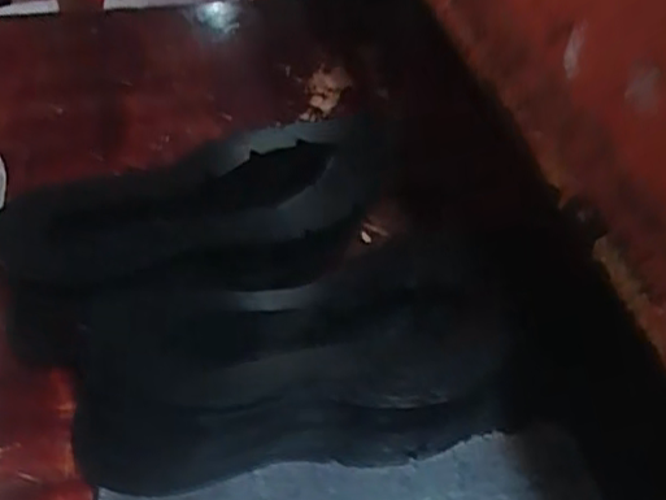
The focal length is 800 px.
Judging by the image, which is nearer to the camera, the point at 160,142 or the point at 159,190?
the point at 159,190

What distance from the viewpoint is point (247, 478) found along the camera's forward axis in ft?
1.243

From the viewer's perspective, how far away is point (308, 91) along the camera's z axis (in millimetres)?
594

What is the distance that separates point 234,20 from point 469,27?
1.061 feet

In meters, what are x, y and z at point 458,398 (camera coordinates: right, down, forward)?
(0.061, 0.073, 0.397)

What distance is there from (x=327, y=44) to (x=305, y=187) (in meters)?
0.205

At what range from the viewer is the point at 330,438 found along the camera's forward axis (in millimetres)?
386

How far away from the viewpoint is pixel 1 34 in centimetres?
62.6

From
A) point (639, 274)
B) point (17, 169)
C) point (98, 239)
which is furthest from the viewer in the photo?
point (17, 169)

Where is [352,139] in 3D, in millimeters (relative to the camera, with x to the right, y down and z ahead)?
(12, -71, 519)

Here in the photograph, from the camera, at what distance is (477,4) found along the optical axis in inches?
18.94

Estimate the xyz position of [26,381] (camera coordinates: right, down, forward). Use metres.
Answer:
(-0.166, 0.071, 0.416)

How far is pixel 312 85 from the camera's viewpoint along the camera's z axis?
1.941 feet

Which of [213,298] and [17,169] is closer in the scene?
[213,298]

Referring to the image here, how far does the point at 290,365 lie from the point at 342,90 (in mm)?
290

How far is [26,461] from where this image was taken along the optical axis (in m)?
0.383

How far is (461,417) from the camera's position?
1.313 feet

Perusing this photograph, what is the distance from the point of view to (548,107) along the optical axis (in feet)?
1.370

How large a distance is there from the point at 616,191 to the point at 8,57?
1.503 feet

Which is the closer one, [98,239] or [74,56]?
[98,239]

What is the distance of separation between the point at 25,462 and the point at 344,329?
175 millimetres

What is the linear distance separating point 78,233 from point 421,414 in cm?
22.7

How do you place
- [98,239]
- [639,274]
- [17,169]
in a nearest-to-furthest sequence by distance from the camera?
[639,274] → [98,239] → [17,169]
